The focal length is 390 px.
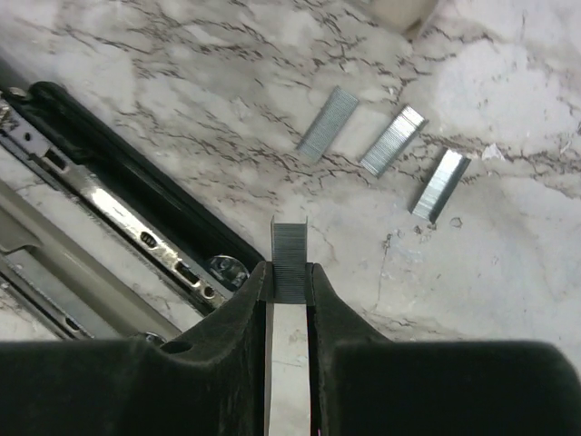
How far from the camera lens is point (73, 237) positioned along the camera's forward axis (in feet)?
0.73

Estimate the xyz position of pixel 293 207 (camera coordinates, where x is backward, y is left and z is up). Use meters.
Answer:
(-0.203, -0.002, 0.005)

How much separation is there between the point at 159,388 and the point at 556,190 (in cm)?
20.5

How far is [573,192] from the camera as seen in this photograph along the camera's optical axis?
183mm

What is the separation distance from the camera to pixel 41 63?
7.93 inches

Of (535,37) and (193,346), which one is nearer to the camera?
(193,346)

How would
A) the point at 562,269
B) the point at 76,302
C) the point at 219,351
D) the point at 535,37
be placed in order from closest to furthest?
1. the point at 219,351
2. the point at 535,37
3. the point at 562,269
4. the point at 76,302

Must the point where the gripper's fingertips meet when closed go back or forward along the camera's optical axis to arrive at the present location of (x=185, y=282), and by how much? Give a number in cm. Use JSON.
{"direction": "forward", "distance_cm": 4.3}

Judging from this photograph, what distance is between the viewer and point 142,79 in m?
0.20

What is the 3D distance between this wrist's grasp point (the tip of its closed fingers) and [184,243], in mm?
70

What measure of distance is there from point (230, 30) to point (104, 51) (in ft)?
0.21

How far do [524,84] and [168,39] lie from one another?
16.8cm

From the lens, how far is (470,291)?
202 millimetres

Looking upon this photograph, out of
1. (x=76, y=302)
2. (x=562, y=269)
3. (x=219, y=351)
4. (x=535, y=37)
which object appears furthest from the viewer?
(x=76, y=302)

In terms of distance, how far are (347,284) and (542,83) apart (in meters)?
0.13

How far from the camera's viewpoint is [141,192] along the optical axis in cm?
19.8

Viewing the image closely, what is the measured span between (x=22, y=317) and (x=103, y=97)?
0.470 feet

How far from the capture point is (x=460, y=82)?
7.02 inches

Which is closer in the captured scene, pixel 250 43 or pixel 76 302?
pixel 250 43

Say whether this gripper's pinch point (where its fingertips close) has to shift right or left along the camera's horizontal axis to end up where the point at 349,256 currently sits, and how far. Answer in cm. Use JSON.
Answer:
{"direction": "right", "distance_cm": 3.0}

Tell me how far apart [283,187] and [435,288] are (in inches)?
3.76

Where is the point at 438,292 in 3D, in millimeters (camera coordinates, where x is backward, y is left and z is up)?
(-204, -78, -40)

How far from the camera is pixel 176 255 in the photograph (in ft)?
0.62

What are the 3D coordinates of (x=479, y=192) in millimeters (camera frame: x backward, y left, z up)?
(-189, -93, 13)

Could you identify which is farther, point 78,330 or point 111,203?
point 78,330

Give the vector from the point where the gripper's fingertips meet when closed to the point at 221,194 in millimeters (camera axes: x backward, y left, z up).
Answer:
(-57, 37, 32)

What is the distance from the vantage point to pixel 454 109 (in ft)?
0.60
